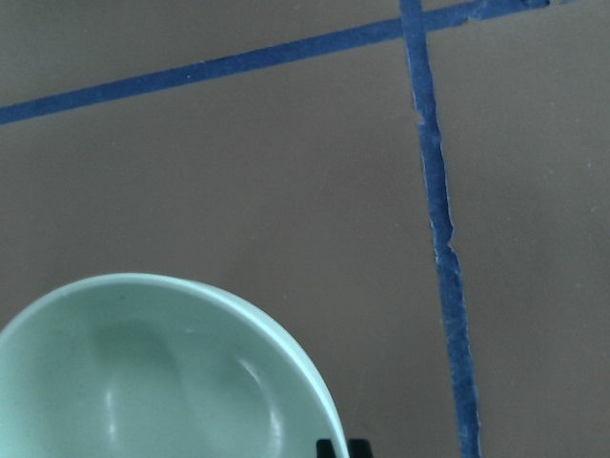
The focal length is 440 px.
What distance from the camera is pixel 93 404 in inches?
7.33

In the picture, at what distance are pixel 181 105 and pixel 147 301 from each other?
0.343ft

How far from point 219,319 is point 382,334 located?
0.246 feet

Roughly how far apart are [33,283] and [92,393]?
0.302ft

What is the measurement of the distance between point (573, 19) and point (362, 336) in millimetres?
168

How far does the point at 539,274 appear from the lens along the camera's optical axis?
0.191m

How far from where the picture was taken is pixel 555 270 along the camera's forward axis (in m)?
0.190

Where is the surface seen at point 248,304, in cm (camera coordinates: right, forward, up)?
(-2.5, 19.3, -3.4)

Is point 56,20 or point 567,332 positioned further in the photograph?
point 56,20

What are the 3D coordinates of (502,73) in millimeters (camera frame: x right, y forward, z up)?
(88, 196, 68)

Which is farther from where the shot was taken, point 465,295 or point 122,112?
point 122,112

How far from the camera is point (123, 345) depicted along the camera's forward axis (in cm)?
18.5

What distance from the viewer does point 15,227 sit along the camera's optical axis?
247 millimetres

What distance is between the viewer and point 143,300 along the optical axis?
182 millimetres

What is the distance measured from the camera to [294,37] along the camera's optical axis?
217 mm

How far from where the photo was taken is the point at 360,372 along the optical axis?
205 millimetres

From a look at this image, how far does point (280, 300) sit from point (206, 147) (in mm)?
86

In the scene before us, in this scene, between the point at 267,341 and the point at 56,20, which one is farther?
the point at 56,20

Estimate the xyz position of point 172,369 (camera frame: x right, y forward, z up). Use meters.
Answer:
(-0.057, 0.188, -0.061)

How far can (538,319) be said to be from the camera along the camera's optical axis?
0.625 feet

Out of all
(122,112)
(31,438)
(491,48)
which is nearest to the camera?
(31,438)

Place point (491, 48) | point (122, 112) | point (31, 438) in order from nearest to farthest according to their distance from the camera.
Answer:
point (31, 438)
point (491, 48)
point (122, 112)

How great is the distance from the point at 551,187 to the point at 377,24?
0.108m
